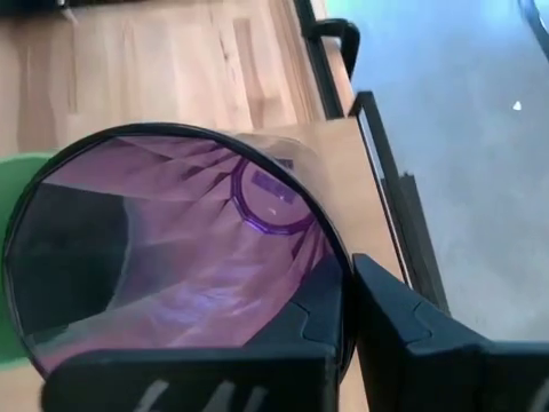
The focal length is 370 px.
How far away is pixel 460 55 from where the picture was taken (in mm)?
1571

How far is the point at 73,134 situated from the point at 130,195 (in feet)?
1.32

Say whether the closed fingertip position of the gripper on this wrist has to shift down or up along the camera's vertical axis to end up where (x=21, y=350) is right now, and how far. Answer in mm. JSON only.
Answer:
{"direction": "down", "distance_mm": 37}

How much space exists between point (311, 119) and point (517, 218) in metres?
1.20

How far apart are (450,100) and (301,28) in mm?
1200

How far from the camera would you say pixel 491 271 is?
1227mm

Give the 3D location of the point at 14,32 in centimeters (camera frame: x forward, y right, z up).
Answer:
(53.3, -34.6, 23.2)

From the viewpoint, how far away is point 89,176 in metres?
0.13

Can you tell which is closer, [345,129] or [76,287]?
[76,287]

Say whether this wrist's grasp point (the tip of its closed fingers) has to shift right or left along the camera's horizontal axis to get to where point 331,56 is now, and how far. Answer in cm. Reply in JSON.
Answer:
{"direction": "right", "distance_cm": 5.7}

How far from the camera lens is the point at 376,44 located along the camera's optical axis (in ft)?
5.24

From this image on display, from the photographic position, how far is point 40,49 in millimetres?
524

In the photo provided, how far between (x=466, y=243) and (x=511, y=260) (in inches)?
6.89

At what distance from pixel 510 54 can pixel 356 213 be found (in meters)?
1.78

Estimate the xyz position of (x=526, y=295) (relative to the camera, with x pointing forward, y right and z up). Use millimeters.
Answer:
(1195, 883, -315)

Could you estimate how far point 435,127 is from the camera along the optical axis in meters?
1.44

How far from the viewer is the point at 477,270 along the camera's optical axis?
122.9 centimetres

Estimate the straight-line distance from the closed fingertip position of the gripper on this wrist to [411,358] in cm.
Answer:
5.3

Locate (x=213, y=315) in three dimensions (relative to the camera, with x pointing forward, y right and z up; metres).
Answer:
(0.139, -0.022, -0.040)

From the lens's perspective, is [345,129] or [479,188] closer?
[345,129]

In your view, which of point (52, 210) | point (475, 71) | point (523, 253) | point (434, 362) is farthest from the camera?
point (475, 71)

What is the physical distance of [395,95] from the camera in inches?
58.90

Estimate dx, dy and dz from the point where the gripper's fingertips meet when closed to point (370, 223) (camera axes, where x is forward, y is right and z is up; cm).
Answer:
(17.6, 5.3, 0.5)

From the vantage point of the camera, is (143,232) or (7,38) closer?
(143,232)

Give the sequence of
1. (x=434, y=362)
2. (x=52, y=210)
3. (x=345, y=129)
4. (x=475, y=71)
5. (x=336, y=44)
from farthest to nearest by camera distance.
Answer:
(x=475, y=71)
(x=336, y=44)
(x=345, y=129)
(x=52, y=210)
(x=434, y=362)

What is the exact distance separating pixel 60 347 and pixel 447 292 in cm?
129.7

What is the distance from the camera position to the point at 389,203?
0.28 meters
